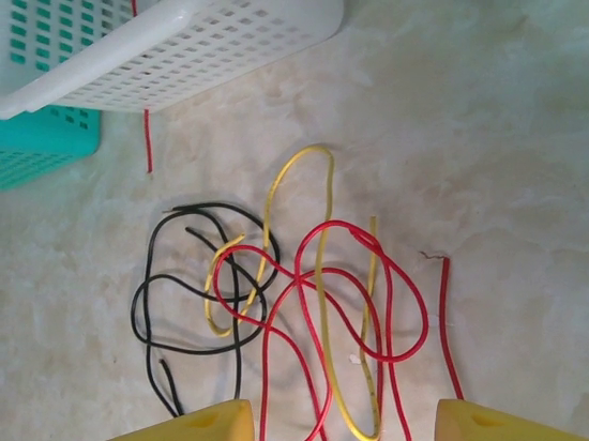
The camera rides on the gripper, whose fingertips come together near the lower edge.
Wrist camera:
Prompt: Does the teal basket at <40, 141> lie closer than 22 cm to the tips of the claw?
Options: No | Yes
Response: No

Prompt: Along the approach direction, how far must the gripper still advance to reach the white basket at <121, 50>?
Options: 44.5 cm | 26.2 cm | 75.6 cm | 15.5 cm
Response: 15.5 cm

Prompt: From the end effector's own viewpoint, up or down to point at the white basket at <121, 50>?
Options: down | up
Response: up

